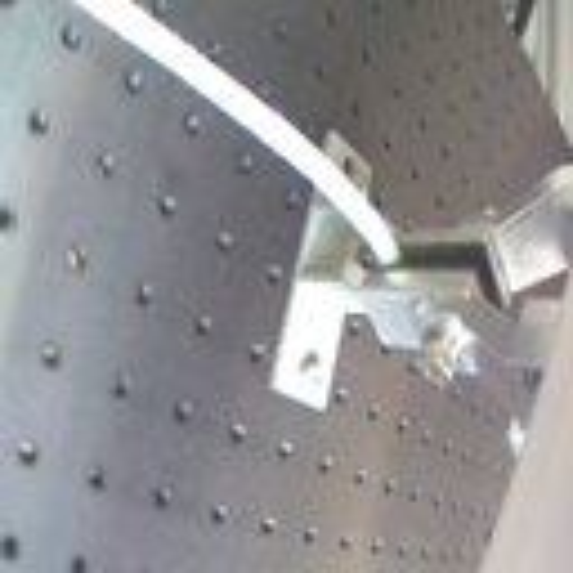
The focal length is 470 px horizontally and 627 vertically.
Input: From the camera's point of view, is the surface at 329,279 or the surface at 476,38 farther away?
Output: The surface at 476,38
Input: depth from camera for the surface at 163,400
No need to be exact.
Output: 0.16 meters
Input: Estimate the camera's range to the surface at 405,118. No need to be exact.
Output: 0.24 meters
